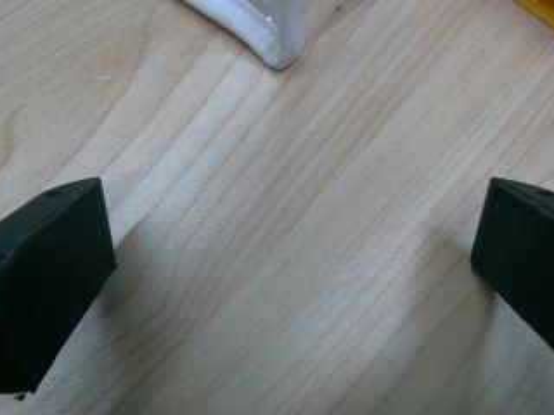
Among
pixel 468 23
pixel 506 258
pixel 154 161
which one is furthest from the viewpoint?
pixel 468 23

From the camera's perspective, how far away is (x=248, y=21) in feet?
0.39

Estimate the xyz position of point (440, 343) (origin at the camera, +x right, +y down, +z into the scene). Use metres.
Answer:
(0.040, 0.033, 0.091)

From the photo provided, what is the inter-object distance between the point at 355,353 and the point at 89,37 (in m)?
0.12

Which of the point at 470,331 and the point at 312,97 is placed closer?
the point at 470,331

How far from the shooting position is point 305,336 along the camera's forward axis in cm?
9.1

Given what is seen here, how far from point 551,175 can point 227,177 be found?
9.2cm

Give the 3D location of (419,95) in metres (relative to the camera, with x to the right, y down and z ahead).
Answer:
(0.044, -0.035, 0.117)

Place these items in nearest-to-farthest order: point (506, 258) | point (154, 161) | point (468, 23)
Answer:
point (506, 258) < point (154, 161) < point (468, 23)

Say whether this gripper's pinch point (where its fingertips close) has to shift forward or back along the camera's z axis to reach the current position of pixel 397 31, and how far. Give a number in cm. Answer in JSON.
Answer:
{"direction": "forward", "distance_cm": 1.8}

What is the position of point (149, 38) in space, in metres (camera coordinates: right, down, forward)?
(-0.041, -0.055, 0.121)

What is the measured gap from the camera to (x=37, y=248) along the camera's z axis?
59 millimetres

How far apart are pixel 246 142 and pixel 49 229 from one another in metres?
0.06

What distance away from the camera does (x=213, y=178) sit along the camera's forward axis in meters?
0.10

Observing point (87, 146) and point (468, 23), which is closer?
point (87, 146)

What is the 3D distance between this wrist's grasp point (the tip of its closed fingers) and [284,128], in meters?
0.02

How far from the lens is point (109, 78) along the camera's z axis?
115 millimetres

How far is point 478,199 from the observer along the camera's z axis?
4.14 inches

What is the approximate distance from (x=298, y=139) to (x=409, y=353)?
0.06m

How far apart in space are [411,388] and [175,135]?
90mm

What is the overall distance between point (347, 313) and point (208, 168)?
53 millimetres

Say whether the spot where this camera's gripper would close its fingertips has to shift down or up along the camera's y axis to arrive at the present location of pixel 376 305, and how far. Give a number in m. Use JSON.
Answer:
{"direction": "down", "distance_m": 0.029}

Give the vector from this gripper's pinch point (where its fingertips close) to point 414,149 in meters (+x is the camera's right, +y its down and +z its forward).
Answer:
(0.037, -0.012, 0.002)

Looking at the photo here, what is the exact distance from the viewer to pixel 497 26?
0.13 m

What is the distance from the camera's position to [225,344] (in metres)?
0.09

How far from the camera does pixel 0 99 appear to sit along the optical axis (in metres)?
0.11
